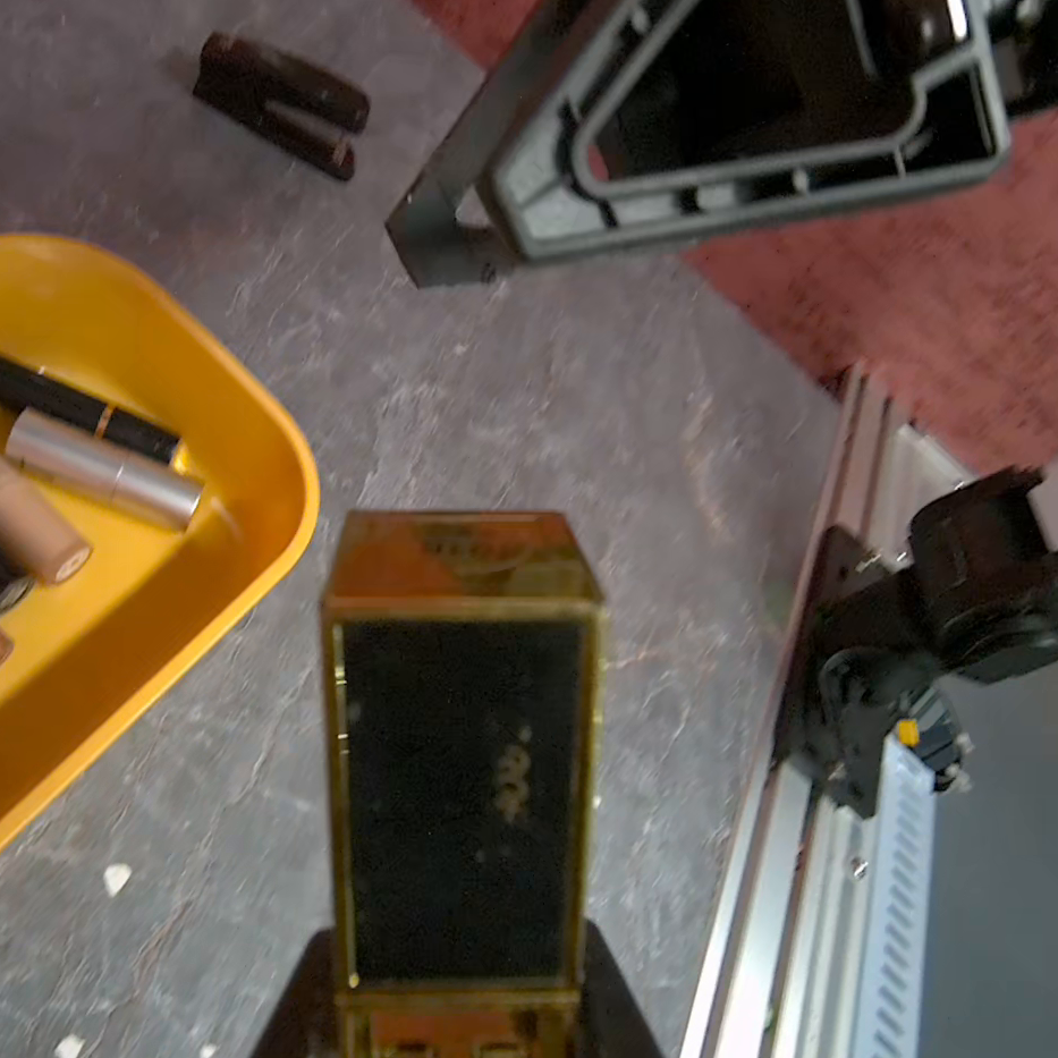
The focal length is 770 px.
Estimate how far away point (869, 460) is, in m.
0.643
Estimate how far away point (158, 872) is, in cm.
28.1
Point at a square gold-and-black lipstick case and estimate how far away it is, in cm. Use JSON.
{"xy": [465, 608], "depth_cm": 6.1}
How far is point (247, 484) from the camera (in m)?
0.342
